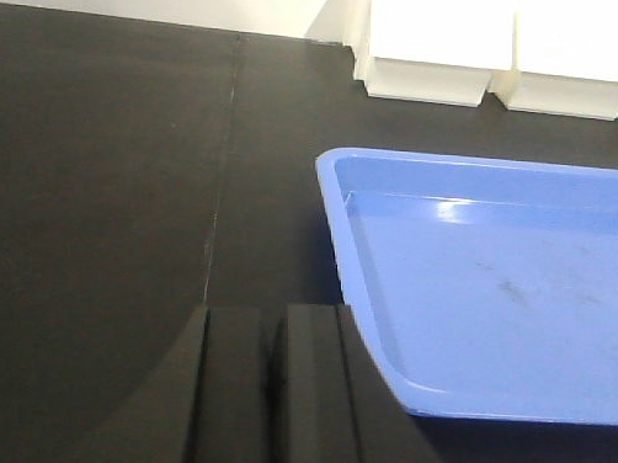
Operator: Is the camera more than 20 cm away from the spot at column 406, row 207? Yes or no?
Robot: yes
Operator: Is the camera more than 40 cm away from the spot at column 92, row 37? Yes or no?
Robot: yes
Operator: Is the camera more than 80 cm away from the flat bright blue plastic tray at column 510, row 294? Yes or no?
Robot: no
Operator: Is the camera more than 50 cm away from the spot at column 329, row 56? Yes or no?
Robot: yes
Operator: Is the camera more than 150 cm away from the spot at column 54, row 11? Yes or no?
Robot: no
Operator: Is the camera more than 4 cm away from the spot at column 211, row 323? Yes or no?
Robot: yes
